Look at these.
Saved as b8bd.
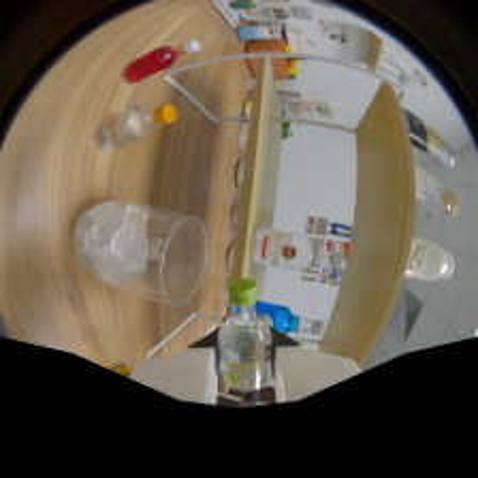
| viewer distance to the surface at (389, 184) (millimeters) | 163 |
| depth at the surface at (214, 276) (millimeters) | 548 |
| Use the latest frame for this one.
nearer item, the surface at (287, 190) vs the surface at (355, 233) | surface at (355, 233) |
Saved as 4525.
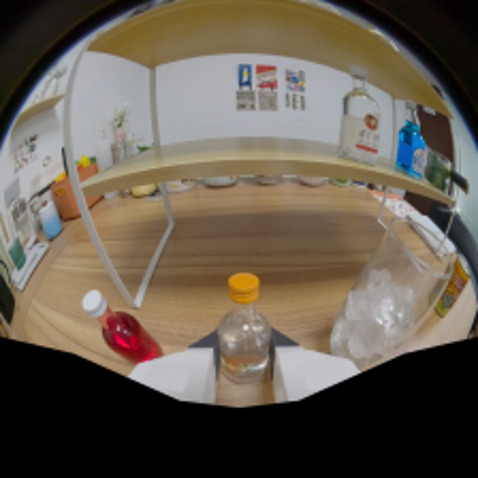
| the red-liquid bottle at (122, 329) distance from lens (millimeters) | 105 |
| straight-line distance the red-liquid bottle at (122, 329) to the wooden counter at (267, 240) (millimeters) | 252 |
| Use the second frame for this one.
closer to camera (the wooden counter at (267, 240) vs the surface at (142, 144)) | wooden counter at (267, 240) |
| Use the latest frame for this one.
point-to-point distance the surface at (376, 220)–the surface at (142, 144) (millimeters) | 1895 |
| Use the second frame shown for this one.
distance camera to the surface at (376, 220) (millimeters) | 359 |
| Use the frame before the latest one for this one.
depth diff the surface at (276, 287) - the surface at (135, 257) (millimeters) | 1959 |
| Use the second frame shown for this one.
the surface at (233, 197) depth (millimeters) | 466 |
